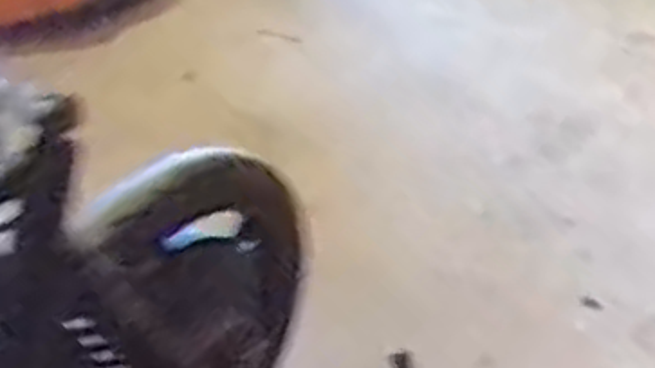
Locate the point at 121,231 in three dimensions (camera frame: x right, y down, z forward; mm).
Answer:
(-161, 37, 941)

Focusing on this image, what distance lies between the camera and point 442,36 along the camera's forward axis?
5.858 feet

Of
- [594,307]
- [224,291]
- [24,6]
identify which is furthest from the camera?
[24,6]

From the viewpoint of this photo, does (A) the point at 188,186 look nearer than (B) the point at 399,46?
Yes

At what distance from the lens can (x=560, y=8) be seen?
1.974 meters

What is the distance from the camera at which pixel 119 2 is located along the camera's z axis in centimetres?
191.1

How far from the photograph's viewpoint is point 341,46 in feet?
6.120

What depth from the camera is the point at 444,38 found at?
178.3cm

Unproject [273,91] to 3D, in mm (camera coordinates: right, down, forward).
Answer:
(-85, -147, 1828)

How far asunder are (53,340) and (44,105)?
33.3 centimetres

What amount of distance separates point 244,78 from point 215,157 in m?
0.889

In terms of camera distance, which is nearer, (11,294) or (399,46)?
(11,294)

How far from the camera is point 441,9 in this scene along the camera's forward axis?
6.064 feet

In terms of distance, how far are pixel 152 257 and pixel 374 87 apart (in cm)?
83.5

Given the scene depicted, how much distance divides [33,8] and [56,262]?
971 millimetres

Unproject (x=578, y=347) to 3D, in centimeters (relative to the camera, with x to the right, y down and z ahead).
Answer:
(26.6, 17.4, 121.0)

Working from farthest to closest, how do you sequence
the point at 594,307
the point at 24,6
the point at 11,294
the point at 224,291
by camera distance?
1. the point at 24,6
2. the point at 594,307
3. the point at 224,291
4. the point at 11,294

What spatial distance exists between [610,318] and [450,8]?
754mm

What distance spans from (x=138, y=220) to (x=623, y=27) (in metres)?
1.254

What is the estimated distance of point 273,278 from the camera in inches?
41.54

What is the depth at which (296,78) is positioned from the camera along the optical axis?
1830 millimetres

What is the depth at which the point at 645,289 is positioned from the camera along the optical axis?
1255mm

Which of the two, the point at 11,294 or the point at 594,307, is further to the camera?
the point at 594,307
